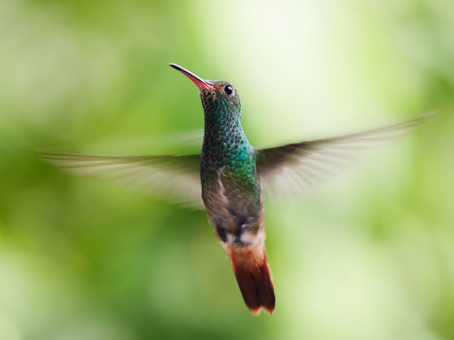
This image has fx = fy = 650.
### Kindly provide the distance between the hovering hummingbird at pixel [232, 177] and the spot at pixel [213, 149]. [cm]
~1.2 cm

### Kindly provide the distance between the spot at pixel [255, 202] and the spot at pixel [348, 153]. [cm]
~3.4 cm

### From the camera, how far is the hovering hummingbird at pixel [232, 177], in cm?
~19.8 cm

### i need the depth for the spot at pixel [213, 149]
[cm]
~19.0 cm

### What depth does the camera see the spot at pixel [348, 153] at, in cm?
~19.3 cm

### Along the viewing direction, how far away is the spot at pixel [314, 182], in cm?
~21.0 cm

